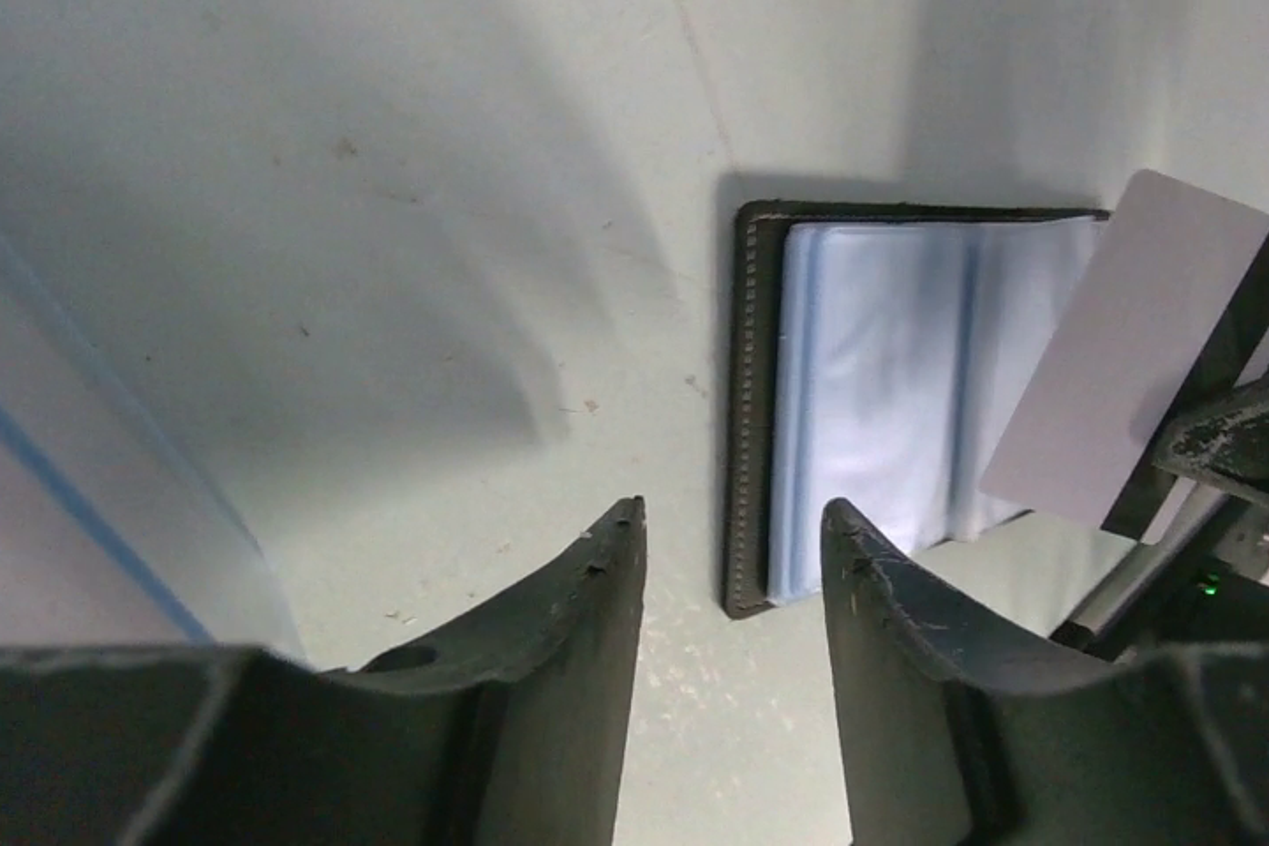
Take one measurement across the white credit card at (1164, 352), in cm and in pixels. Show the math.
Real size ≈ 8.2 cm
Edges: (1081, 520), (1238, 205)
Size in the image = √((1238 − 1081)² + (520 − 205)²) = 352 px
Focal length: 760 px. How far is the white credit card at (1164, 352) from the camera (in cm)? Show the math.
Depth = focal length × real size / size in the image = 760 × 8.2 / 352 = 17.7 cm
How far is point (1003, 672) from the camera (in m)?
0.07
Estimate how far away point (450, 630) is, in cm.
8.6
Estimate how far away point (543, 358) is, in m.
0.15
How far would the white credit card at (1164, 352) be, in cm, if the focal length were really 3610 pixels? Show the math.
Depth = focal length × real size / size in the image = 3610 × 8.2 / 352 = 84.1 cm
